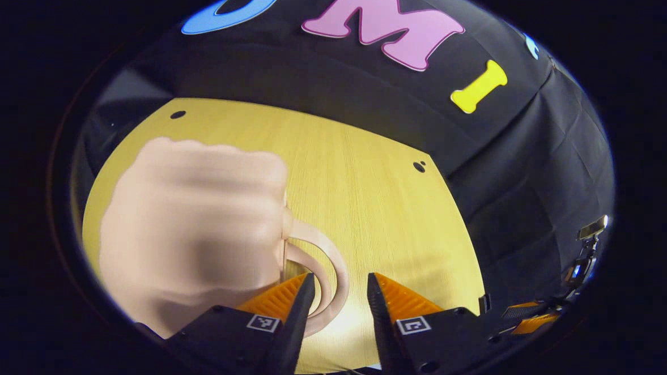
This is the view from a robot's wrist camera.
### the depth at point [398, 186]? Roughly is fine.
19 inches

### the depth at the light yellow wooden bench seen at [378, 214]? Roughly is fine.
15 inches

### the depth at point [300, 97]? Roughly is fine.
18 inches

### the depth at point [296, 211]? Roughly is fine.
12 inches

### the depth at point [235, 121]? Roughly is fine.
16 inches

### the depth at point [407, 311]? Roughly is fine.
3 inches

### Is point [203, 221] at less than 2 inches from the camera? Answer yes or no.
no

